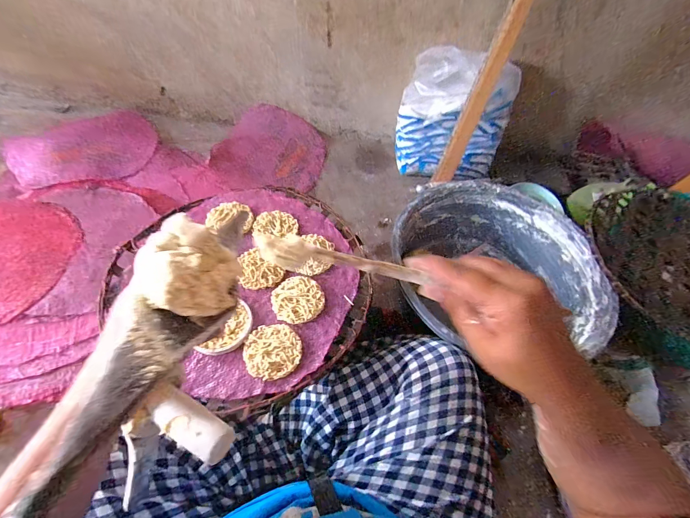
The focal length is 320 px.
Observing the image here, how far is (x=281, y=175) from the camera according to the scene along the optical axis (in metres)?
0.919

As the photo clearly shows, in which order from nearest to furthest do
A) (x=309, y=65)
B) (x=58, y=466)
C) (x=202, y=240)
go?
(x=58, y=466), (x=202, y=240), (x=309, y=65)

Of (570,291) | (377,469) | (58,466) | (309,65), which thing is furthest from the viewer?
(309,65)

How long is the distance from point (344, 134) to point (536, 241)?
0.634 m

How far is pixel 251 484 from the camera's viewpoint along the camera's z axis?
0.426 meters

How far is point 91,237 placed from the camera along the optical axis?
733mm

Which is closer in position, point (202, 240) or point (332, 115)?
point (202, 240)

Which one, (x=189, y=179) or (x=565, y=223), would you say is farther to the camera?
(x=189, y=179)

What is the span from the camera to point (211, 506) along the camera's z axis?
396 millimetres

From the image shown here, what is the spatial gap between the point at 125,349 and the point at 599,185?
1108mm

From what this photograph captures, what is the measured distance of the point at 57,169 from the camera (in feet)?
2.664

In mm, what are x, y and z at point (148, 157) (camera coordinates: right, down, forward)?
(-564, -291, 907)

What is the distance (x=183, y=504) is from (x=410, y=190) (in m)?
0.852

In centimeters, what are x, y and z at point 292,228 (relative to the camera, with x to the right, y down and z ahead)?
(-9.1, -5.4, 55.4)

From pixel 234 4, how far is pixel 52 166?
62.0cm

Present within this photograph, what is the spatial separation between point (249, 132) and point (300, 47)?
11.04 inches

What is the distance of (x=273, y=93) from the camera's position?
3.092ft

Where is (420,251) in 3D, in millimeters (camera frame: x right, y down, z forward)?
(189, -18, 795)

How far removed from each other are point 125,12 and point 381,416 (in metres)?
1.121

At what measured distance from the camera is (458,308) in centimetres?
21.6

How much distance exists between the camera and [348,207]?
0.886 meters

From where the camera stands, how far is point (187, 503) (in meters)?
0.380

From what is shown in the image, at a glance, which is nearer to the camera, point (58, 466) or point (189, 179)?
point (58, 466)
